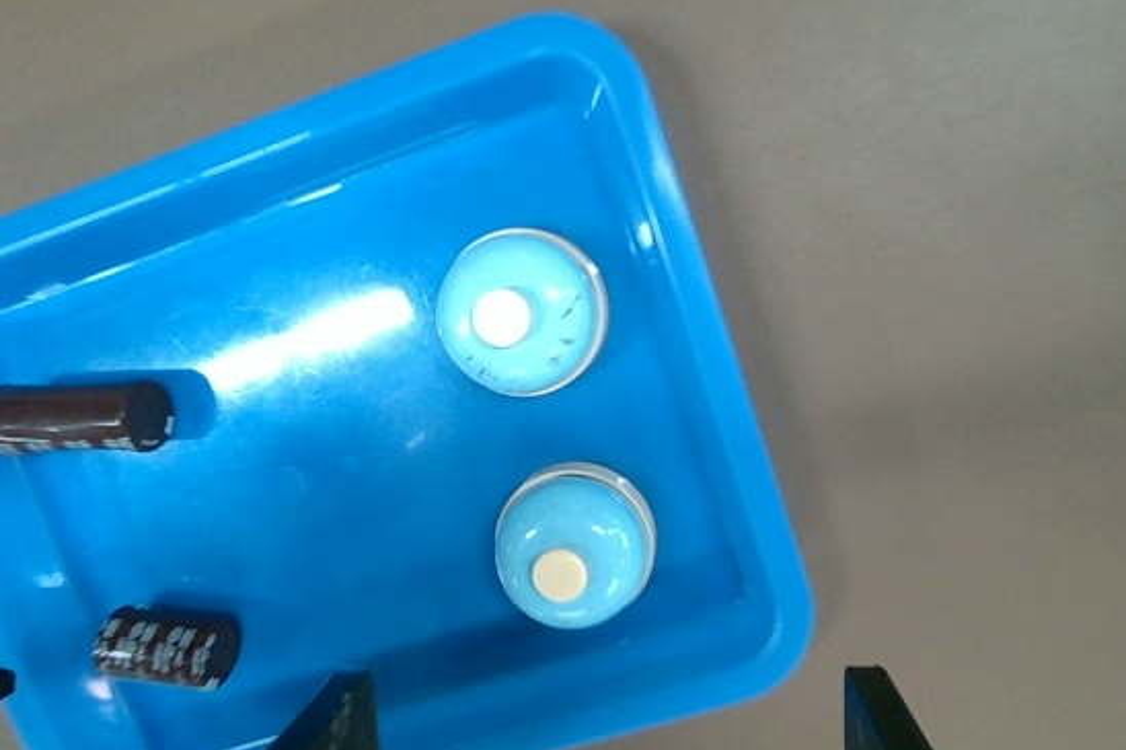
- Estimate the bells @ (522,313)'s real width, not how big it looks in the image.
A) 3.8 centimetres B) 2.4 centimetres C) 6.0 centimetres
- C) 6.0 centimetres
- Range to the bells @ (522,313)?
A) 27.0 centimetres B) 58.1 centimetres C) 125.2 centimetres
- A) 27.0 centimetres
